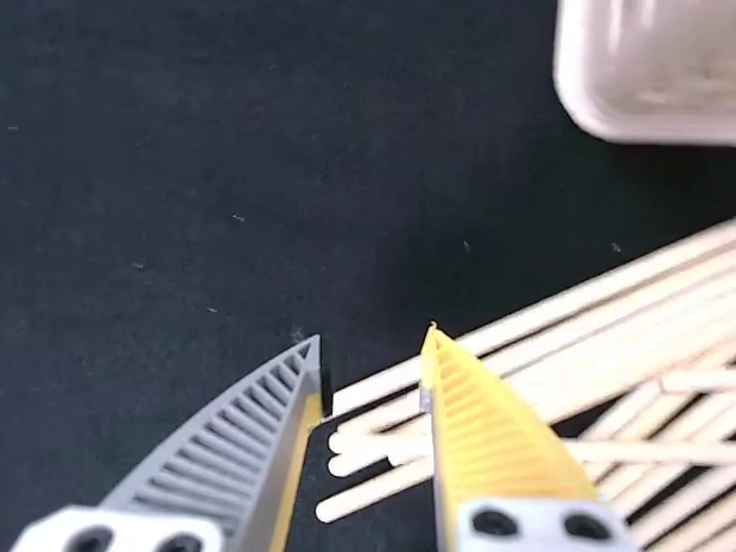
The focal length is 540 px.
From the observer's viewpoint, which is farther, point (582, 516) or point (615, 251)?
point (615, 251)

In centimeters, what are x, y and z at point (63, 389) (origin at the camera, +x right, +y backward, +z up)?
(-9.0, -15.8, -3.4)

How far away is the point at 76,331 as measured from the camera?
0.514 ft

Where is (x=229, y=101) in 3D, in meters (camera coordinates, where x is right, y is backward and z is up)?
(-0.039, -0.149, 0.049)

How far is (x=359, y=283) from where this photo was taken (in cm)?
15.4

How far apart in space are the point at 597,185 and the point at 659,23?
0.04m

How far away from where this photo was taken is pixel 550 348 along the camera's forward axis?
15.2 centimetres

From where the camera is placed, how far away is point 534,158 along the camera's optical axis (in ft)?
0.49

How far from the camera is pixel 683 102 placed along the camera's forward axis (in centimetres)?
14.4

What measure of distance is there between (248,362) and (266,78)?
0.264 ft

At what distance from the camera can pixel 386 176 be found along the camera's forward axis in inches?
5.93

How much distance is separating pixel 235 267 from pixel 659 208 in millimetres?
119

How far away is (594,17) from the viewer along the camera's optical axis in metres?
0.14

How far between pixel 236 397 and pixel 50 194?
93mm

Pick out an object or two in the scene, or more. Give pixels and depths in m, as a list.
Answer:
- basket (654, 78): 0.144 m

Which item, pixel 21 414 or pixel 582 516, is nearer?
pixel 582 516

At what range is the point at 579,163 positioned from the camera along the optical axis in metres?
0.15
